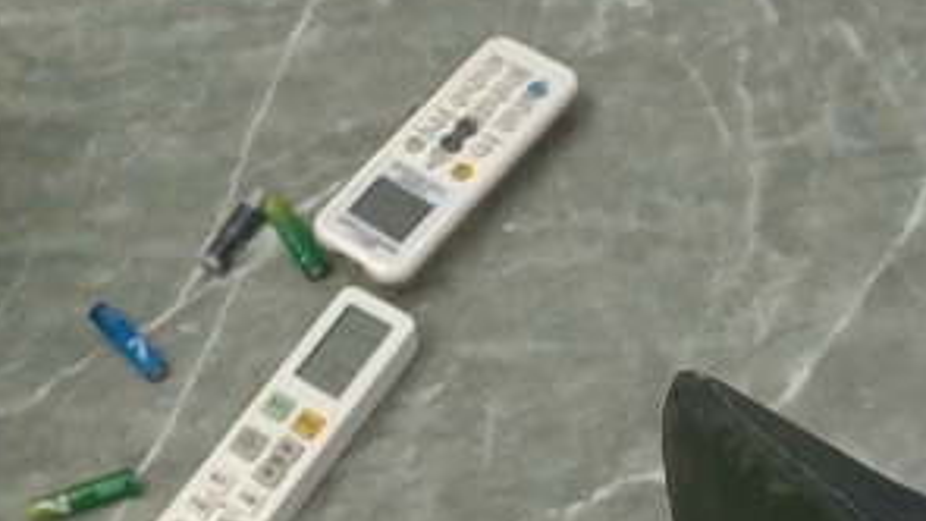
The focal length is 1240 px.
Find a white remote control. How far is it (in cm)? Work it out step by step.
Pixel: (233, 510)
Edges: (230, 431), (310, 491)
Size in pixels = sqrt((310 - 230)^2 + (491 - 431)^2) = 100 px
True size: about 3.8 cm
Depth = focal length * true size / size in pixels = 1240 * 3.8 / 100 = 47.1 cm
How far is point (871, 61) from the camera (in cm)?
54.6
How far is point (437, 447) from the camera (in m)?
0.47
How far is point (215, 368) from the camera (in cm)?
50.8
